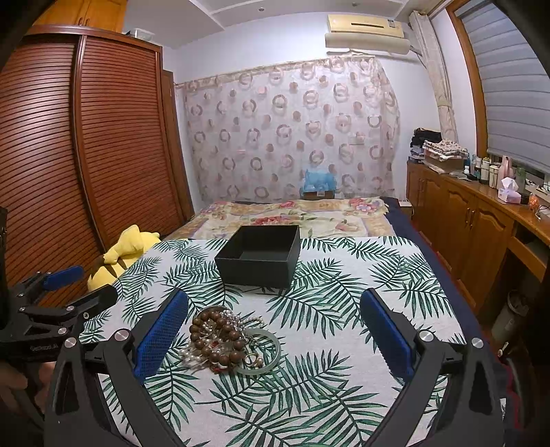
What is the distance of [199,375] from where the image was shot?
0.686ft

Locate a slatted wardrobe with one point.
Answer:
[86, 155]

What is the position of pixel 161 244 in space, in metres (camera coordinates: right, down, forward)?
(-0.332, 0.037, 0.561)

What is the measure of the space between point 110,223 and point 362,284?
1.128 m

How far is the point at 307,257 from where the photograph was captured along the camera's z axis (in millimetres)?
420

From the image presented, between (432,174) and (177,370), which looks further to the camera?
(432,174)

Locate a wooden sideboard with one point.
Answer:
(481, 234)

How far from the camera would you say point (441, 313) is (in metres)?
0.223

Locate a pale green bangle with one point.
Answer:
(266, 347)

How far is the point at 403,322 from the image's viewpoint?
0.074 m

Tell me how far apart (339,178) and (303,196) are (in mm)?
447

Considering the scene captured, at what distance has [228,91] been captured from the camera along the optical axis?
1.883m

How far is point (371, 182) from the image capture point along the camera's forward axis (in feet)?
6.594

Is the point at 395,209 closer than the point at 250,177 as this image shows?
Yes

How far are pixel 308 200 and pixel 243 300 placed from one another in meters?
1.287

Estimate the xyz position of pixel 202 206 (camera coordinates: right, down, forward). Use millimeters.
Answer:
(-896, -316, 2542)

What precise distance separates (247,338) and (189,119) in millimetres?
2511

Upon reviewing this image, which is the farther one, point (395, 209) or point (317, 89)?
point (317, 89)

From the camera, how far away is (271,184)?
7.420ft

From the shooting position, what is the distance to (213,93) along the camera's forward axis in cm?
190.8
